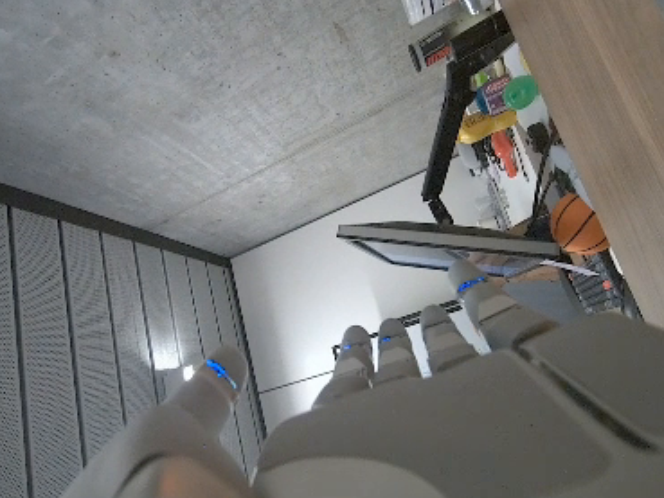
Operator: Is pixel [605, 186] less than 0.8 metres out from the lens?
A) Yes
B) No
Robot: A) Yes
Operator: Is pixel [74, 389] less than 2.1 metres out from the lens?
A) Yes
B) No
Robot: A) Yes
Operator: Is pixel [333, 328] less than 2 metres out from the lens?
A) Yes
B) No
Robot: B) No
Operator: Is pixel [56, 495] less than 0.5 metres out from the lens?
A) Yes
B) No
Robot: B) No
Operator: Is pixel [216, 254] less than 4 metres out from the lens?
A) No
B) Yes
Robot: B) Yes
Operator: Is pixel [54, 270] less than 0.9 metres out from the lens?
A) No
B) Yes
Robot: A) No
